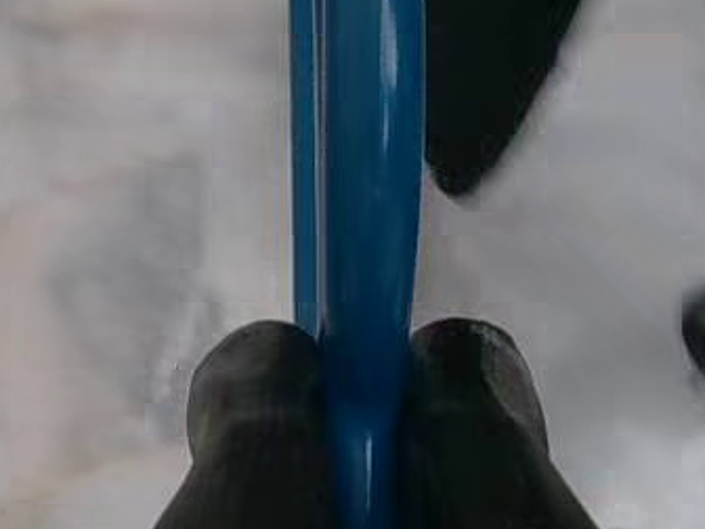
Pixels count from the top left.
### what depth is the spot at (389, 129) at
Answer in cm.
7.9 cm

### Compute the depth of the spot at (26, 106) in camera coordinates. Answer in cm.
77.4 cm

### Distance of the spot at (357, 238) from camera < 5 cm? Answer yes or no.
no

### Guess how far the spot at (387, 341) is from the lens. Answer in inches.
3.2 in

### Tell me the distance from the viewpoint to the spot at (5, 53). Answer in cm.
78.6 cm

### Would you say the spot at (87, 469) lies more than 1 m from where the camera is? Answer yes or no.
no

